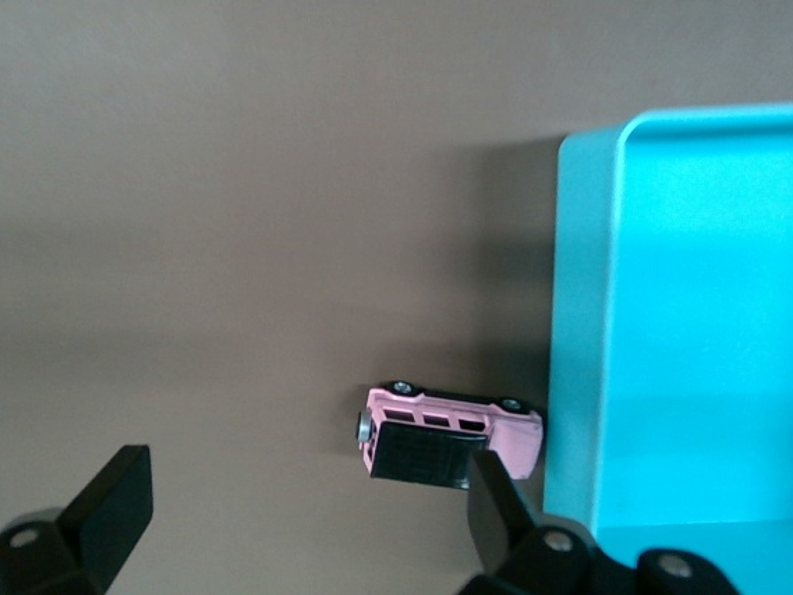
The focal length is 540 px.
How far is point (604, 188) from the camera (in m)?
0.269
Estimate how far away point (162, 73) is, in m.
0.310
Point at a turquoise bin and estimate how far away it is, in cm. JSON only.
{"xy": [671, 452], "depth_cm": 37.0}
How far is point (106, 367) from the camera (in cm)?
35.3
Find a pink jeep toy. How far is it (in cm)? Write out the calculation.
Position in the image: (417, 434)
Endpoints: (358, 425), (538, 448)
Size in the image = √((538 − 358)² + (448 − 425)²) = 181 px
True size ≈ 11.2 cm
Distance = focal length × true size / size in the image = 540 × 11.2 / 181 = 33.4 cm
